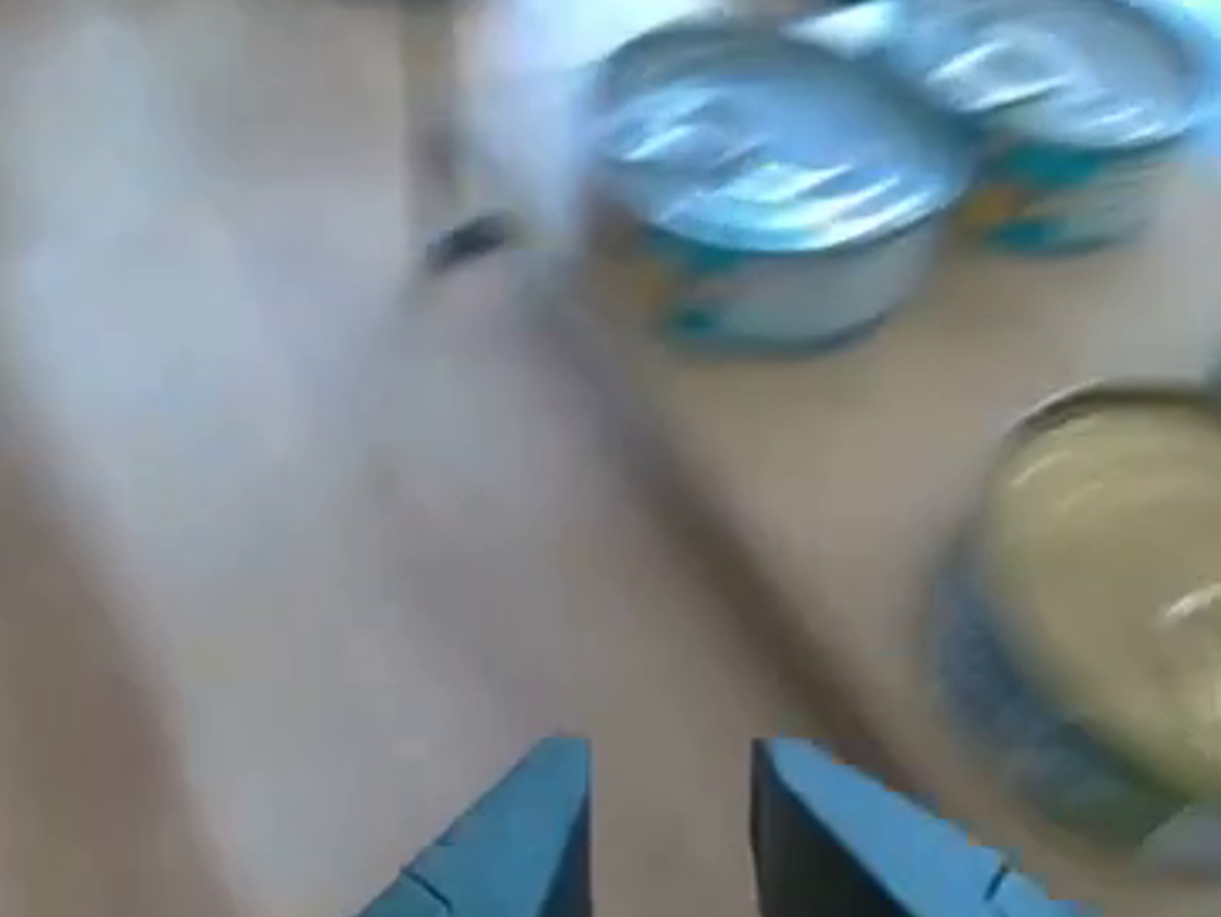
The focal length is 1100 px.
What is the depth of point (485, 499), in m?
0.277
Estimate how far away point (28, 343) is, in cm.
29.3
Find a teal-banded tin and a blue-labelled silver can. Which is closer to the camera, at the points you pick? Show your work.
Teal-banded tin: at (1205, 654), depth ≈ 17.5 cm
Blue-labelled silver can: at (776, 181), depth ≈ 23.9 cm
Compare the depths: 17.5 < 23.9
Closer to the camera: teal-banded tin
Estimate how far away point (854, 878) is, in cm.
7.7
